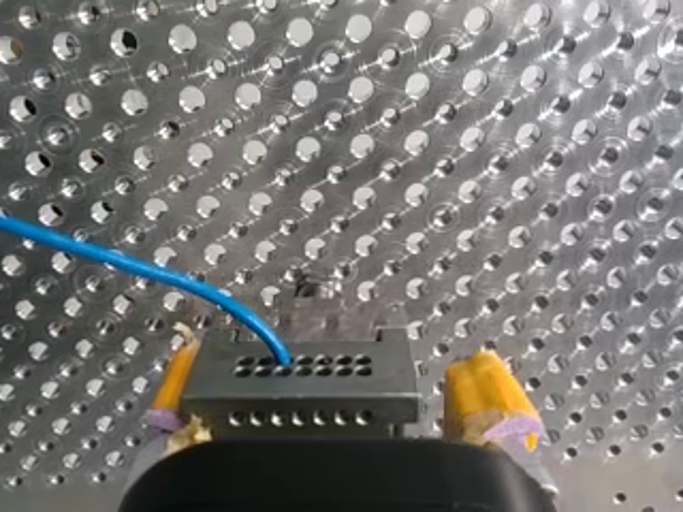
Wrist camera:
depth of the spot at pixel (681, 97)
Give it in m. 0.233 m
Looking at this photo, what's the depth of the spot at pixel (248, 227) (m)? 0.250 m
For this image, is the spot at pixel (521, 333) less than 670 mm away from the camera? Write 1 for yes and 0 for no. 1
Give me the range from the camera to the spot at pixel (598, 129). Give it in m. 0.237 m
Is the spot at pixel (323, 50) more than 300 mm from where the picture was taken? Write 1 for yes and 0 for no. 0
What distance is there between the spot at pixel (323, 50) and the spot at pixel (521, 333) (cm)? 14.1 cm
